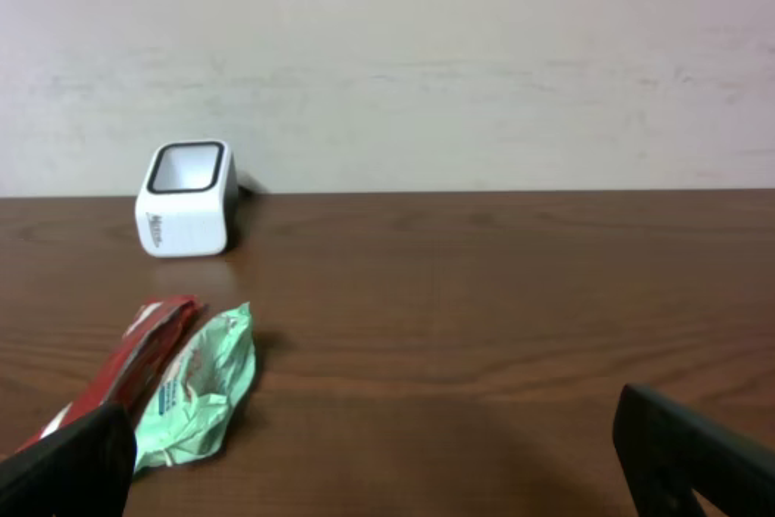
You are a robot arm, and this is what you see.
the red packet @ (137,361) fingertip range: 0.27 m
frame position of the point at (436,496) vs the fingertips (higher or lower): lower
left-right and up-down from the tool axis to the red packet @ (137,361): left by 0.15 m, down by 0.12 m
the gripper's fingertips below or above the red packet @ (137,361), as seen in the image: below
